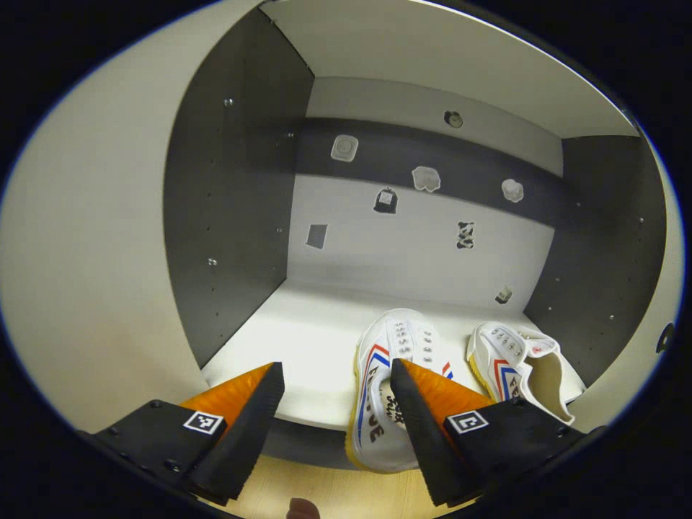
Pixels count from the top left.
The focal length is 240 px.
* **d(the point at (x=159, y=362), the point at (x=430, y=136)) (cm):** 42.7
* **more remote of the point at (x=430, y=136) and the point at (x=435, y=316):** point at (x=435, y=316)
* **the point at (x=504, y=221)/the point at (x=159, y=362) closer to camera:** point at (x=159, y=362)
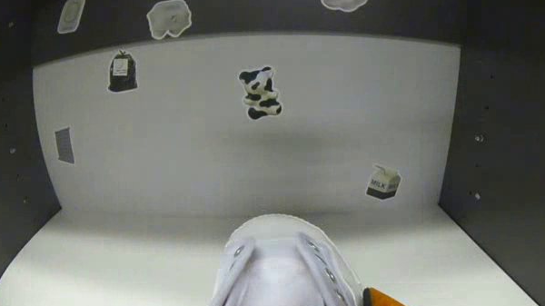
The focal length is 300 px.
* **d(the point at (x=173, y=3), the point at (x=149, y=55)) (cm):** 6.0
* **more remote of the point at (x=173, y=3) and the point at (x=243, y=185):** point at (x=243, y=185)
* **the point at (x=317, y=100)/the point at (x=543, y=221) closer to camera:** point at (x=543, y=221)
